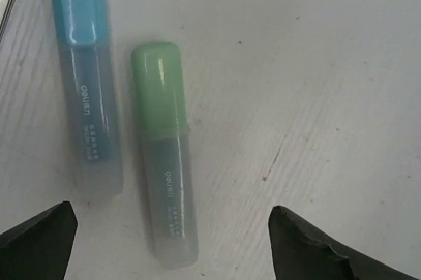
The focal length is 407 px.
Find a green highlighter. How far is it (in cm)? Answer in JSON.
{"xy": [164, 152], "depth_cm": 20.6}
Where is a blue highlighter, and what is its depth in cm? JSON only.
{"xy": [86, 95], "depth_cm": 19.1}
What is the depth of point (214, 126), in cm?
22.1
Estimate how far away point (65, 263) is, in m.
0.138
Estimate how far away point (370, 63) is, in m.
0.232
